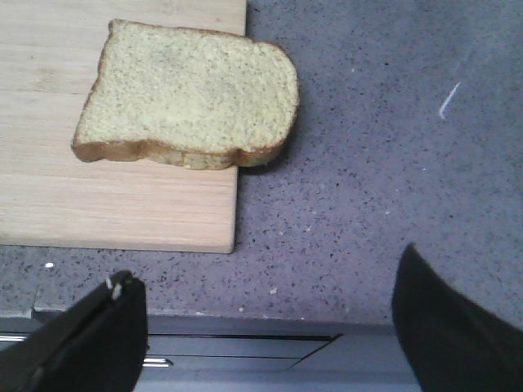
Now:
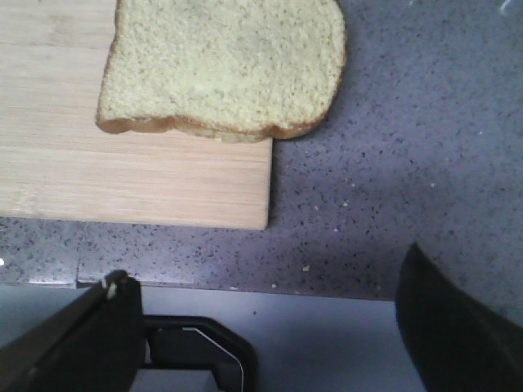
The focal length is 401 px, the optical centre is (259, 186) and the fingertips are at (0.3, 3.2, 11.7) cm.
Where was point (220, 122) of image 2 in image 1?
[188, 145]
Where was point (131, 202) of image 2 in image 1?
[99, 222]
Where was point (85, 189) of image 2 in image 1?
[53, 211]
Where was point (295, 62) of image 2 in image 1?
[256, 101]
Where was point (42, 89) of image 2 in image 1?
[24, 125]
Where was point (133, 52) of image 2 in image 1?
[112, 91]
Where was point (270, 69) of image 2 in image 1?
[234, 106]
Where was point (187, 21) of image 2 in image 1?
[162, 69]
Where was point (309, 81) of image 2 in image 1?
[268, 115]
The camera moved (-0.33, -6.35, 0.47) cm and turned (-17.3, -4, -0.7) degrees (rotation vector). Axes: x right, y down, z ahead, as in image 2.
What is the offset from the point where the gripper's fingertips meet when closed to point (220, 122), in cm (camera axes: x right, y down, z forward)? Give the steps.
In image 1: (188, 145)
Lens distortion: small
Without the rotation = (188, 145) rotated by (17.3, 4, 0.7) degrees = (214, 15)
Disparity in y = 15 - 122 = -107 px
Pixels from centre = 15 - 186 = -171 px
Depth = (focal length * move down - pixels from centre * move ahead) / disparity = (401 * (-6.35) - (-171) * 0.47) / (-107) = (-2546.35 - (-80.37)) / (-107) = -2465.98 / (-107) = 23.0 cm
Right of the camera = (x - centre x) * depth / focal length = (220 - 259) * 23.0 / 401 = -2.2 cm
Down from the camera = (y - centre y) * depth / focal length = (122 - 186) * 23.0 / 401 = -3.7 cm
From the fingertips = (right, down, depth) - fingertips = (-2.2, -3.7, 23.0) - (0.3, 3.2, 11.7) = (-2.5, -6.9, 11.3) cm
Between the fingers? no
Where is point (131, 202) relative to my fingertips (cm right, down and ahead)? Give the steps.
In image 1: (99, 222)
Lens distortion: small
Without the rotation = (99, 222) rotated by (17.3, 4, 0.7) degrees = (128, 98)
Disparity in y = 98 - 202 = -104 px
Pixels from centre = 98 - 186 = -88 px
Depth = (focal length * move down - pixels from centre * move ahead) / disparity = (401 * (-6.35) - (-88) * 0.47) / (-104) = (-2546.35 - (-41.36)) / (-104) = -2504.99 / (-104) = 24.1 cm
Right of the camera = (x - centre x) * depth / focal length = (131 - 259) * 24.1 / 401 = -7.7 cm
Down from the camera = (y - centre y) * depth / focal length = (202 - 186) * 24.1 / 401 = 1.0 cm
From the fingertips = (right, down, depth) - fingertips = (-7.7, 1.0, 24.1) - (0.3, 3.2, 11.7) = (-8.0, -2.2, 12.4) cm
Between the fingers? no
